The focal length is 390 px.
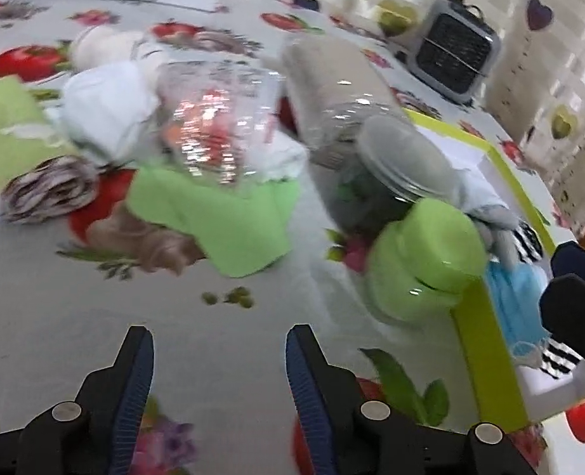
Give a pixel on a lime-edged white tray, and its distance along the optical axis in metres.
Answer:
(481, 340), 0.215 metres

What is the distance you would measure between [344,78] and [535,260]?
8.91 inches

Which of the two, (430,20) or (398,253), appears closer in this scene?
(398,253)

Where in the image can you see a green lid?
(427, 264)

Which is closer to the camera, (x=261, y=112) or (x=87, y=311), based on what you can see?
(x=87, y=311)

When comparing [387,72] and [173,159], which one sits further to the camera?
[387,72]

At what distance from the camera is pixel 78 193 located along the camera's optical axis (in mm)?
178

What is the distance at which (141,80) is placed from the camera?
20.1 cm

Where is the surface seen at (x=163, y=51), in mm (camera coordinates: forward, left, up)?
(237, 84, 129)

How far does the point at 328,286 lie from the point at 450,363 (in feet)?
0.304

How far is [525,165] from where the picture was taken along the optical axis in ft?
1.644

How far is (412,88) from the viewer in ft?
1.628

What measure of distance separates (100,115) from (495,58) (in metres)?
0.541

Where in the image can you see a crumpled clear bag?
(217, 121)

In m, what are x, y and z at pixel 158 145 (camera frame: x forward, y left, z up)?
(0.209, 0.075, 0.053)

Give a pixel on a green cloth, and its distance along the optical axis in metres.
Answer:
(217,214), 0.213 metres

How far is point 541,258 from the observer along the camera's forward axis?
11.75 inches

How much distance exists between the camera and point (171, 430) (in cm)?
13.9

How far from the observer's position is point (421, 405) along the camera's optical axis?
0.193 meters

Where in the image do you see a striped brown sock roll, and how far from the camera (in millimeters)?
(50, 188), 157 millimeters

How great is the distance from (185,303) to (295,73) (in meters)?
0.202

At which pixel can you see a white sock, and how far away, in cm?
(106, 106), 18.4 cm

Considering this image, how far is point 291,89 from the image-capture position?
28.9cm
